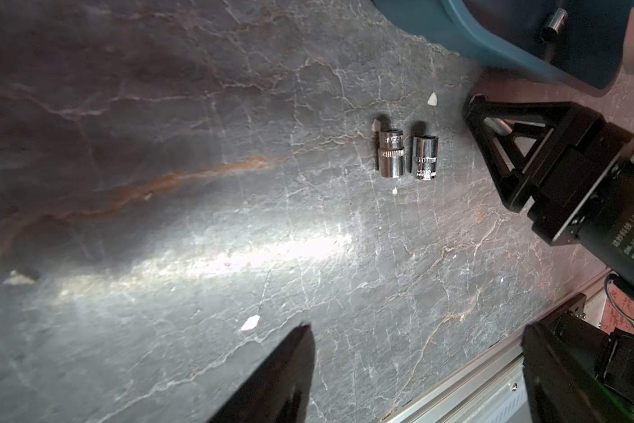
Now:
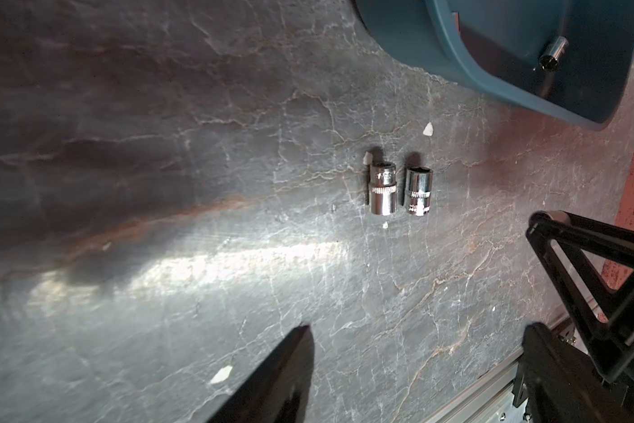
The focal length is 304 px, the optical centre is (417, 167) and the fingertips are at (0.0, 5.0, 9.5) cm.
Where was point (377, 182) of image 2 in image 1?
[386, 146]
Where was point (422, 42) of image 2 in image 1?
[426, 5]
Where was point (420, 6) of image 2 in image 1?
out of view
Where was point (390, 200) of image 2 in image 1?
[399, 163]
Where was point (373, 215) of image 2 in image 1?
[383, 179]
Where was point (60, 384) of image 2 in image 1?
[114, 319]
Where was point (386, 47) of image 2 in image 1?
[390, 17]
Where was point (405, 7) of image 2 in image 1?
out of view
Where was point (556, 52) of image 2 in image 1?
[556, 23]
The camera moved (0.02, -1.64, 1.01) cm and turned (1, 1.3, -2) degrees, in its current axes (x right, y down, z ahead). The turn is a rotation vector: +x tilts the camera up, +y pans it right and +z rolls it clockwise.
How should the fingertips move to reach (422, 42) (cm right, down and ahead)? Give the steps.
In image 1: (426, 5)
Lens distortion: small, but non-square pixels can throw off triangulation
Depth by eye ≈ 11.8 cm
Right of the camera ≈ 0.2 cm
Down from the camera ≈ -4.5 cm
Offset = (right, down, depth) − fingertips = (0.2, -4.5, 11.8) − (0.0, 5.0, 9.5) = (0.2, -9.5, 2.3) cm
Would the fingertips close on that exact spot? no
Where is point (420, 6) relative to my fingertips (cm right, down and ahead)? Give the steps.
In image 1: out of view, so can't triangulate
Depth by eye ≈ 10.3 cm
Right of the camera ≈ 0.1 cm
Down from the camera ≈ -5.1 cm
Offset = (right, down, depth) − fingertips = (0.1, -5.1, 10.3) − (0.0, 5.0, 9.5) = (0.1, -10.1, 0.8) cm
Would the fingertips close on that exact spot? no
